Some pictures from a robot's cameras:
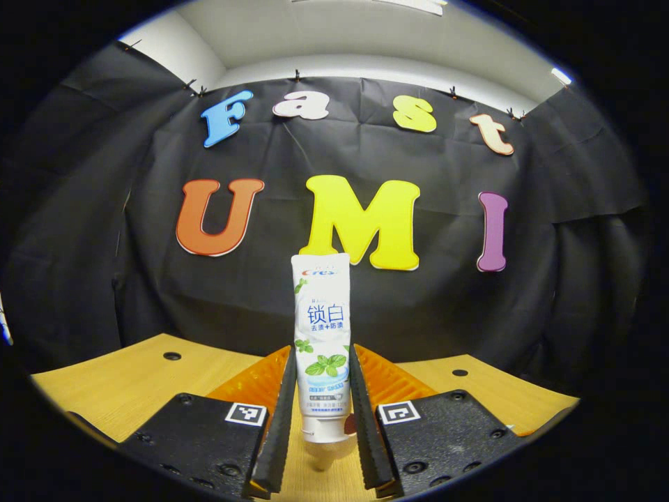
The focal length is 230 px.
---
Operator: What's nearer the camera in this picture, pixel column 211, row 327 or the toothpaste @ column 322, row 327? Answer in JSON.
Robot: {"estimate": "toothpaste @ column 322, row 327"}
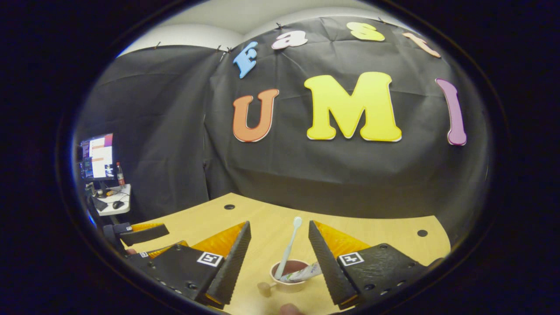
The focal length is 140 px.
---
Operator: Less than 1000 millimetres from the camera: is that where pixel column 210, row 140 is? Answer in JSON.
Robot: {"estimate": true}
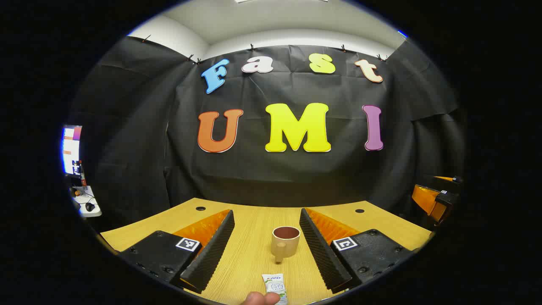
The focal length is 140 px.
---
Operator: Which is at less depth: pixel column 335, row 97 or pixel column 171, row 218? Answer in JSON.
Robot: {"estimate": "pixel column 171, row 218"}
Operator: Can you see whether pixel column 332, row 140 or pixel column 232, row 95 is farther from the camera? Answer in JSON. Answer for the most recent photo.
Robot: {"estimate": "pixel column 232, row 95"}
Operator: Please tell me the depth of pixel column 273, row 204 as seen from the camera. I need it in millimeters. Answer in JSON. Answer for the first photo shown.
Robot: {"estimate_mm": 648}
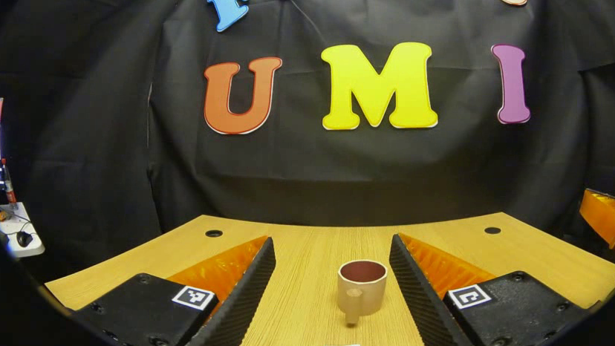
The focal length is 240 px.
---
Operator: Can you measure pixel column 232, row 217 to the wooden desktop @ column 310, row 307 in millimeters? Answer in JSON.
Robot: {"estimate_mm": 547}
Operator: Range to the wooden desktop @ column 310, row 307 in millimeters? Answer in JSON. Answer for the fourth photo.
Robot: {"estimate_mm": 335}
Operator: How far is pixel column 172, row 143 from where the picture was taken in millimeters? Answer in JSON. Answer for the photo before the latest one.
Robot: {"estimate_mm": 782}
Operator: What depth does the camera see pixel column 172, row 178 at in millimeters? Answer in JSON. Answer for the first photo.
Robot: {"estimate_mm": 603}
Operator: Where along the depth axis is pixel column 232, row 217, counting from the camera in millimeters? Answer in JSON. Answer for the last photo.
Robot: {"estimate_mm": 808}
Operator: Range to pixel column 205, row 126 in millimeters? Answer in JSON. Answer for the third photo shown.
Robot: {"estimate_mm": 792}
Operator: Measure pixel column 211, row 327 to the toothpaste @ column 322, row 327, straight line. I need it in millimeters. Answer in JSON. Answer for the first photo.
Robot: {"estimate_mm": 651}
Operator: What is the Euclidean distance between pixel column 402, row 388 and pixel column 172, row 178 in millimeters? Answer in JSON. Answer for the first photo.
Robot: {"estimate_mm": 887}
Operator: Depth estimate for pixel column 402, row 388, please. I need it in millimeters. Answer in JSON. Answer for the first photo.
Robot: {"estimate_mm": 77}
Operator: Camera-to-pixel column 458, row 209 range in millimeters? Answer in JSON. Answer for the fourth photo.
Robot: {"estimate_mm": 640}
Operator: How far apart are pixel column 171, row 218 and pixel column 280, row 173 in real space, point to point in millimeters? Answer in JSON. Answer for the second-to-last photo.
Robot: {"estimate_mm": 607}
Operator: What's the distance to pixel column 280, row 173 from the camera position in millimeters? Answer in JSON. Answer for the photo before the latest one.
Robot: {"estimate_mm": 711}
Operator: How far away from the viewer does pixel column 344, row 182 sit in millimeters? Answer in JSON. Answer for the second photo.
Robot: {"estimate_mm": 460}
